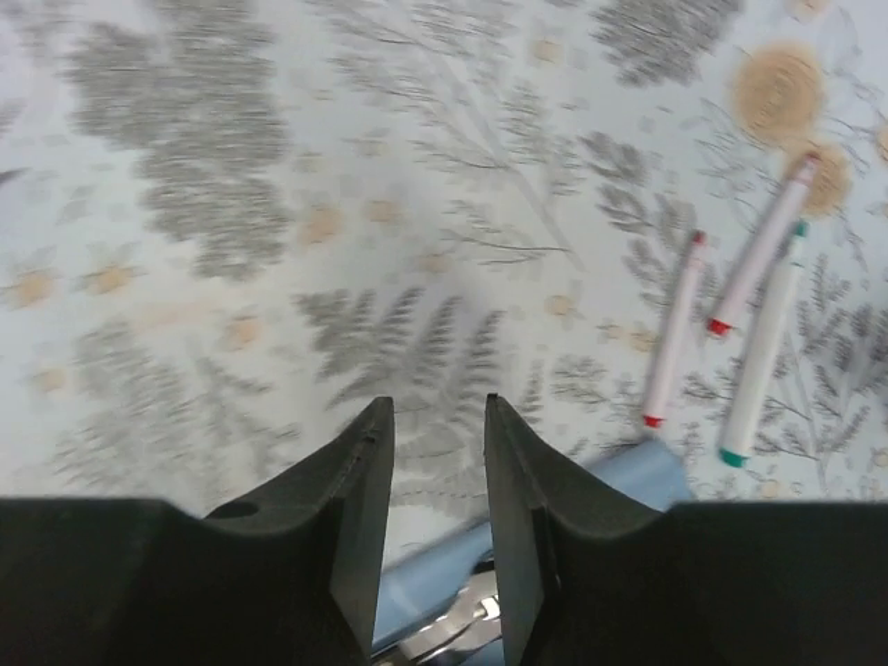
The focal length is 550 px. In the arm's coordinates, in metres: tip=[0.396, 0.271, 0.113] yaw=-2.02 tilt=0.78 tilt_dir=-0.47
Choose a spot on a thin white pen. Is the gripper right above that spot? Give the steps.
Thin white pen: pixel (741, 426)
Going straight down, the gripper lands at: (437, 361)
Gap right in the image ≈ 0.135 m
Gap up in the image ≈ -0.028 m
Image right, in the arm's axes = (cos(yaw), sin(yaw)) = (cos(-2.02), sin(-2.02)) = (-0.434, -0.901)
Image up, in the arm's axes = (-sin(yaw), cos(yaw)) = (0.901, -0.434)
Move = gap right × image right + gap up × image up = 0.135 × (-0.434, -0.901) + (-0.028) × (0.901, -0.434) = (-0.084, -0.109) m
Goal = tip + move = (0.396, 0.271) + (-0.084, -0.109) = (0.312, 0.162) m
Length of the move = √((-0.084)² + (-0.109)²) = 0.138 m
Lined up (within 0.02 m)? 0.138 ≥ 0.02, so no
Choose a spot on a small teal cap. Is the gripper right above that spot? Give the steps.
Small teal cap: pixel (729, 458)
Going straight down, the gripper lands at: (437, 361)
Gap right in the image ≈ 0.131 m
Gap up in the image ≈ -0.043 m
Image right, in the arm's axes = (cos(yaw), sin(yaw)) = (cos(-2.02), sin(-2.02)) = (-0.434, -0.901)
Image up, in the arm's axes = (-sin(yaw), cos(yaw)) = (0.901, -0.434)
Move = gap right × image right + gap up × image up = 0.131 × (-0.434, -0.901) + (-0.043) × (0.901, -0.434) = (-0.096, -0.099) m
Goal = tip + move = (0.396, 0.271) + (-0.096, -0.099) = (0.300, 0.172) m
Length of the move = √((-0.096)² + (-0.099)²) = 0.138 m
Lined up (within 0.02 m)? 0.138 ≥ 0.02, so no
